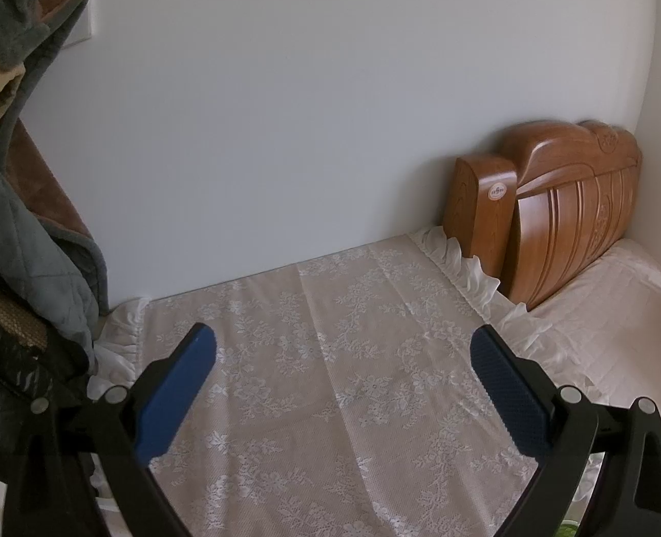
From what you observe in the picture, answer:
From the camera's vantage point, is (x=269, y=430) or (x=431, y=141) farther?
(x=431, y=141)

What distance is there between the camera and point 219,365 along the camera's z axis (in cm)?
43.0

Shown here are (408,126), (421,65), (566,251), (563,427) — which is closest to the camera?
(563,427)

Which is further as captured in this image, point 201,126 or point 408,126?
point 408,126

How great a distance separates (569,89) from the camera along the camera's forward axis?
0.589 m

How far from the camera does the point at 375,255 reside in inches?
24.13

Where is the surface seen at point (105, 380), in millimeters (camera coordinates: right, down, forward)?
(-349, 180, 376)

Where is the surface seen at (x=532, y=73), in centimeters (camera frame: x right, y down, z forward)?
(47.4, -44.9, 52.2)

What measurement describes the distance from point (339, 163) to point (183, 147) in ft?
0.832

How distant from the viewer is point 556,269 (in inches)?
30.03

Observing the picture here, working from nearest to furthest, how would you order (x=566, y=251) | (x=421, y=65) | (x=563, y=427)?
(x=563, y=427)
(x=421, y=65)
(x=566, y=251)

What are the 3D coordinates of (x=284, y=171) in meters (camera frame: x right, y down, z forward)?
(-0.073, -0.152, 0.480)

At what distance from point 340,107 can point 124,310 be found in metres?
0.505

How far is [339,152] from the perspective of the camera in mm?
495

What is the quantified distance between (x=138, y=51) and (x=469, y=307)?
64.7 centimetres

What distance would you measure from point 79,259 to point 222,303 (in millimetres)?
259

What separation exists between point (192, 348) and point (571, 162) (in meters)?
0.927

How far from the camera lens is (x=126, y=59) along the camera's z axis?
0.280 m

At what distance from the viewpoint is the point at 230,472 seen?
314 mm

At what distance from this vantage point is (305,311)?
0.511 metres

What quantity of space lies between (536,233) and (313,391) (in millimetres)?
618

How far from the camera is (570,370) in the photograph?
0.374 meters
